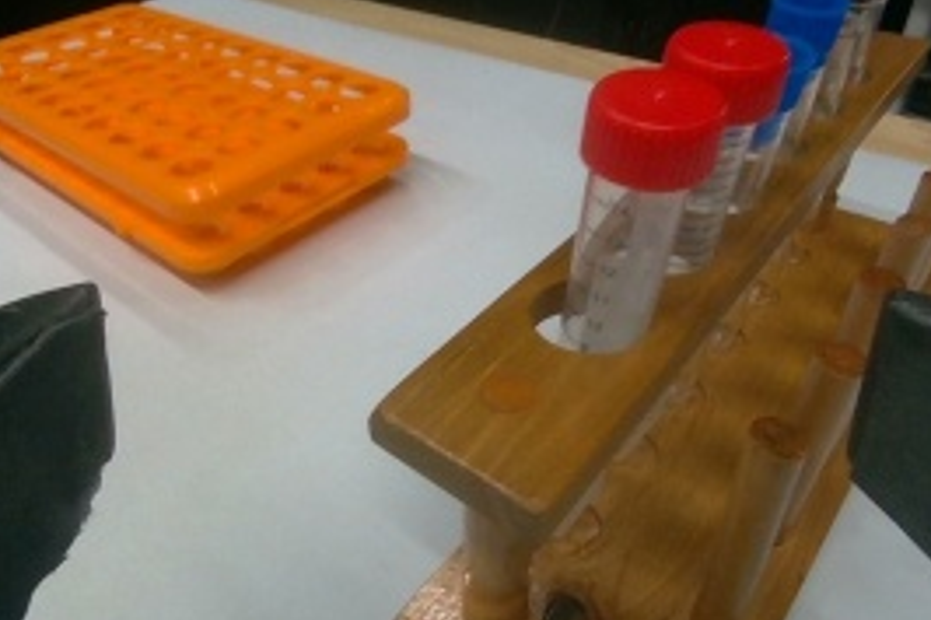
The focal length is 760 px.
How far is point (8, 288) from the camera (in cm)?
31.3
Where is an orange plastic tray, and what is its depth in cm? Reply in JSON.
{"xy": [197, 131], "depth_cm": 31.9}
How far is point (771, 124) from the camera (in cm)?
15.5
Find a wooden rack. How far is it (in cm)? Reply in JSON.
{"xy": [589, 481], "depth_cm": 11.9}
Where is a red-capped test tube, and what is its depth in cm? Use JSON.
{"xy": [656, 110], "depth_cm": 11.2}
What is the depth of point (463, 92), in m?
0.450
